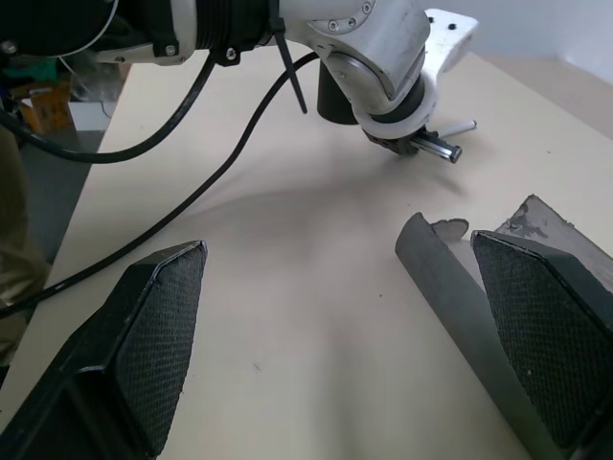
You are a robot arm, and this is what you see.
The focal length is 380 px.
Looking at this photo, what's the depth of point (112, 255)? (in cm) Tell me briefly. In this image, the depth of point (112, 255) is roughly 24.6 cm.
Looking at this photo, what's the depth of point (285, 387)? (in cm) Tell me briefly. In this image, the depth of point (285, 387) is roughly 19.0 cm.
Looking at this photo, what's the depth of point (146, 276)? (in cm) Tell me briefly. In this image, the depth of point (146, 276) is roughly 7.1 cm.
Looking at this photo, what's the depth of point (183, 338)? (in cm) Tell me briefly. In this image, the depth of point (183, 338) is roughly 8.2 cm.
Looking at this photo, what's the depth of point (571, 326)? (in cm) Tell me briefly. In this image, the depth of point (571, 326) is roughly 6.5 cm.
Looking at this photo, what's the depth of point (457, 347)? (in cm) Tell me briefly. In this image, the depth of point (457, 347) is roughly 21.3 cm.
